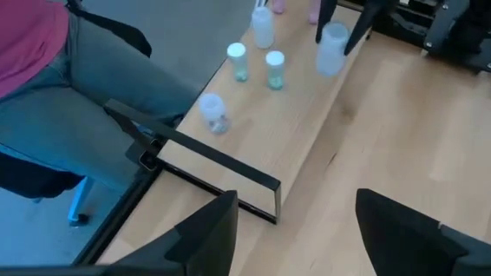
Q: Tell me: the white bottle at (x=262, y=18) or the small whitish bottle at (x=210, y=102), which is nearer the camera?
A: the small whitish bottle
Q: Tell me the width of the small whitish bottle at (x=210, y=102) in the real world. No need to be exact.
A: 3 centimeters
